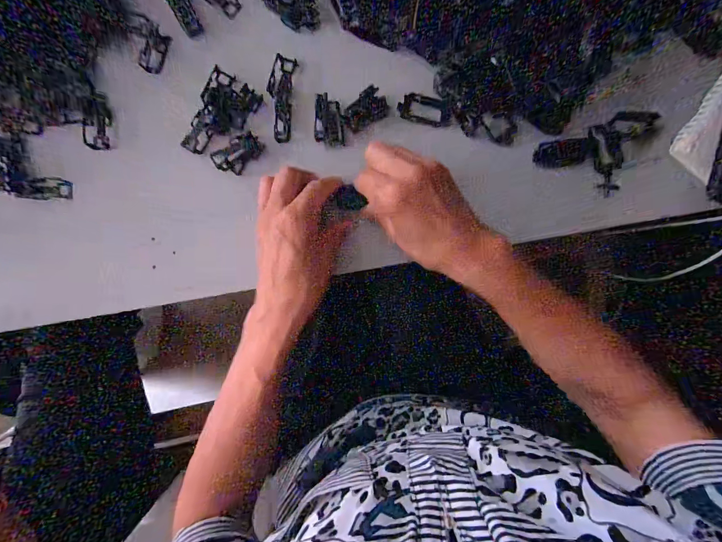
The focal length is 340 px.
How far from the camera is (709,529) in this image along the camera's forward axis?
0.184 metres

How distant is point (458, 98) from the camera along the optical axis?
325 mm

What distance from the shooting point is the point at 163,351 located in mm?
612

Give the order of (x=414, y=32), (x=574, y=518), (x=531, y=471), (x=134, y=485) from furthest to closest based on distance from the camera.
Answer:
1. (x=134, y=485)
2. (x=414, y=32)
3. (x=531, y=471)
4. (x=574, y=518)

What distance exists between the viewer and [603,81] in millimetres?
320

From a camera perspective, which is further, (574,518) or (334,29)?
(334,29)

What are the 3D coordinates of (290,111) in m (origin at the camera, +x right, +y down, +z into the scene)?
(-0.068, -0.155, 0.328)

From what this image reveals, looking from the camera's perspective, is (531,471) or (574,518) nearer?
(574,518)

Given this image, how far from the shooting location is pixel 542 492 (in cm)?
20.9

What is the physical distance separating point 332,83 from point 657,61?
11.87 inches

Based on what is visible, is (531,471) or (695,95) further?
(695,95)

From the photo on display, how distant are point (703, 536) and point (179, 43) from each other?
53.4 centimetres

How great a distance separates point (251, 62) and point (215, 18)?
0.057 metres

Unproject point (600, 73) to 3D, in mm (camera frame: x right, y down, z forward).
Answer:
(221, -182, 317)

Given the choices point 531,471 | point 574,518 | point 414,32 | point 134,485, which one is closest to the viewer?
point 574,518

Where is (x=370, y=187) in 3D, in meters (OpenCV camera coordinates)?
(0.008, -0.066, 0.270)

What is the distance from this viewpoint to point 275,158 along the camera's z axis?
1.080 feet

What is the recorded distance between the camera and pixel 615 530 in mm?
180

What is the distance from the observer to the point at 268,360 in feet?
0.909

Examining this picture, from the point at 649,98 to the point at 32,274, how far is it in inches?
40.33

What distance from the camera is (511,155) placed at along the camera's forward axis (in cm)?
33.6

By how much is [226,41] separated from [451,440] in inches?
16.34

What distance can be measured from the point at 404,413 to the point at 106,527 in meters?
0.500
